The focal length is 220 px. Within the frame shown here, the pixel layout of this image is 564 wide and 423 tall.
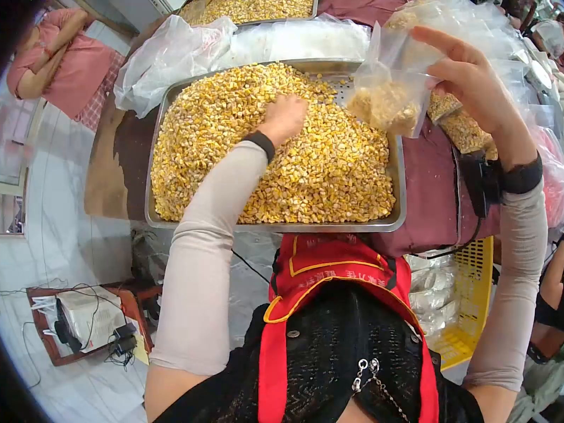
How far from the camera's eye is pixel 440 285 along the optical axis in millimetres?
804

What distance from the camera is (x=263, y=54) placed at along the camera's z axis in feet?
1.462

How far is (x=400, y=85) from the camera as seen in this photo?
24.2 cm

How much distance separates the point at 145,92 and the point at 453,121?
0.792 m

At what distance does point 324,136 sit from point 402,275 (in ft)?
1.120

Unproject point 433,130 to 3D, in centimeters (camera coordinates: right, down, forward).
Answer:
(35.3, -19.3, 39.0)

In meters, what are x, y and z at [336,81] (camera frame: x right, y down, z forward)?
(0.122, -0.312, 0.436)

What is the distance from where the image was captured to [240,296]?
44.89 inches

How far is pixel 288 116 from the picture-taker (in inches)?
13.65

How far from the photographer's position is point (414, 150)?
0.400 m

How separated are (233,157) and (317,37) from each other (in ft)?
1.439

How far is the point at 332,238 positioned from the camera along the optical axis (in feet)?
1.533

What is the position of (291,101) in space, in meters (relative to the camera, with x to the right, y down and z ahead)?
(0.014, -0.212, 0.377)

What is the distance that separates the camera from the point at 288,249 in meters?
0.509

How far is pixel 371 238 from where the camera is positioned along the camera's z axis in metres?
0.428
